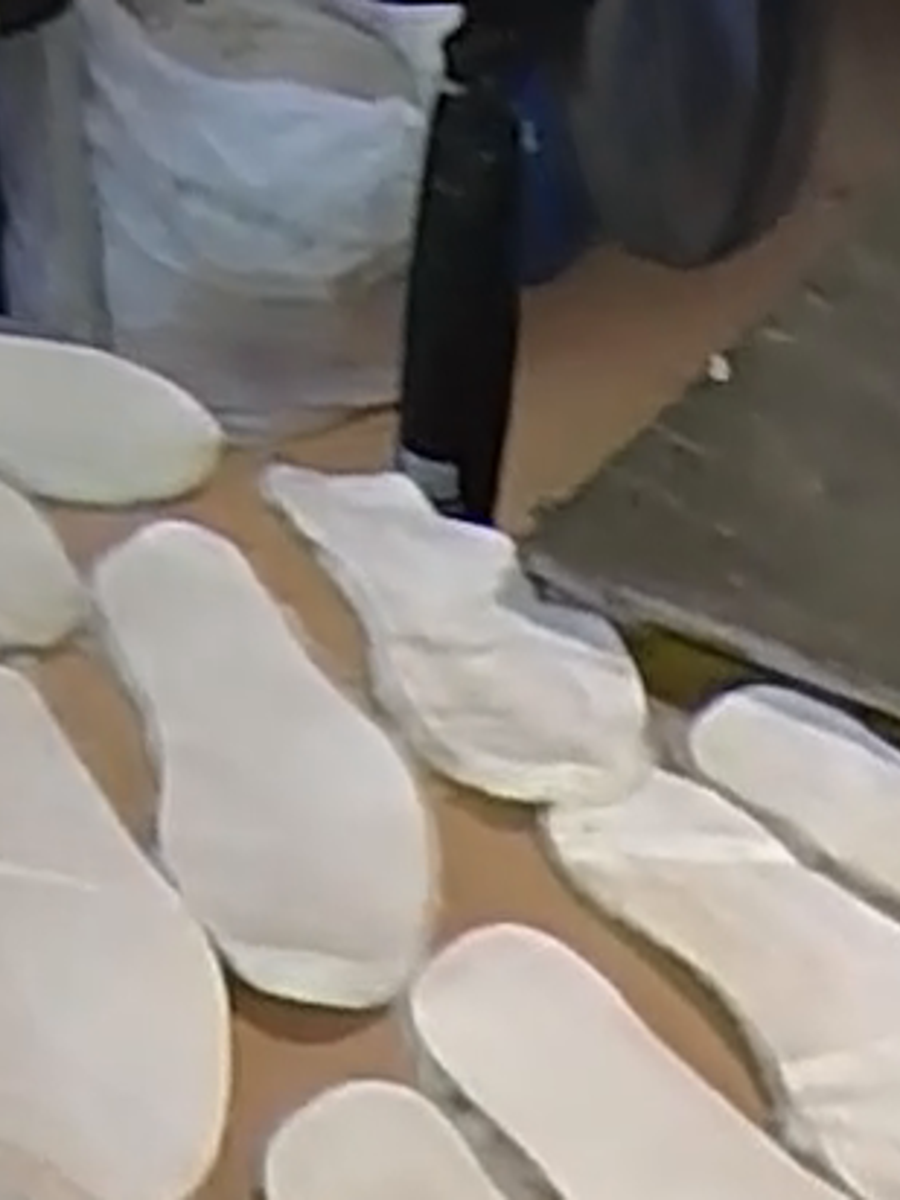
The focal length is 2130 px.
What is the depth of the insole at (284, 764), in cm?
83.7
